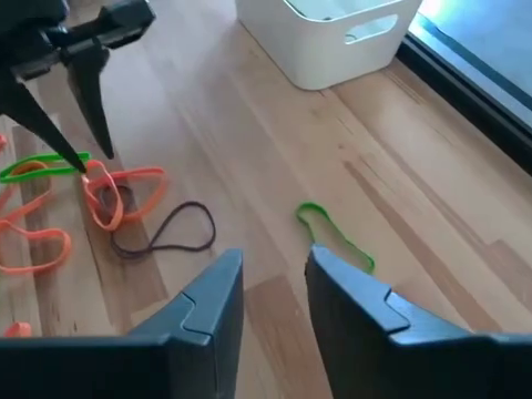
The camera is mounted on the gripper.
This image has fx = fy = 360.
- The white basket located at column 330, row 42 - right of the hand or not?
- yes
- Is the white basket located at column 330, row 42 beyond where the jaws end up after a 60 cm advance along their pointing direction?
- no
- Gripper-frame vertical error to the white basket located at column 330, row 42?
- 7.5 cm up
